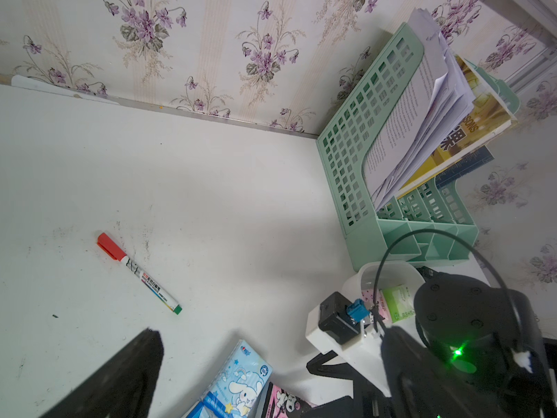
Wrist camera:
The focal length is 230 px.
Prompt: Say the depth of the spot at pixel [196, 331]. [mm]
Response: 311 millimetres

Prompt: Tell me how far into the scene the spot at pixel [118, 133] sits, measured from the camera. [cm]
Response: 39.4 centimetres

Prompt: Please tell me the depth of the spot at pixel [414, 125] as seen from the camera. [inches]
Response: 13.7 inches

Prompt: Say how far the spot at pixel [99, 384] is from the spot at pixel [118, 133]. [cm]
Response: 43.2 centimetres

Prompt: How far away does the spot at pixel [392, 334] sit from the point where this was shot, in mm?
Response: 91 millimetres

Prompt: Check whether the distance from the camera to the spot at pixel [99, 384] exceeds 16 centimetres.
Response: no

